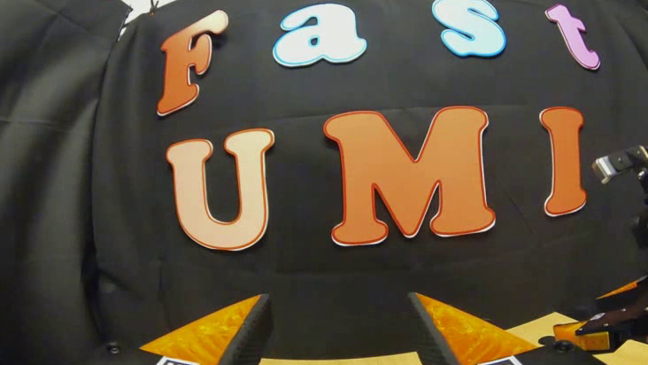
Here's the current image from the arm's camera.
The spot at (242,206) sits 0.658 meters from the camera.
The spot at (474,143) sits 0.587 meters from the camera.
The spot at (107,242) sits 0.625 meters from the camera.
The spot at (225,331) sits 0.106 meters from the camera.
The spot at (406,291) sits 0.622 meters from the camera.
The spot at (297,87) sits 0.649 meters from the camera.
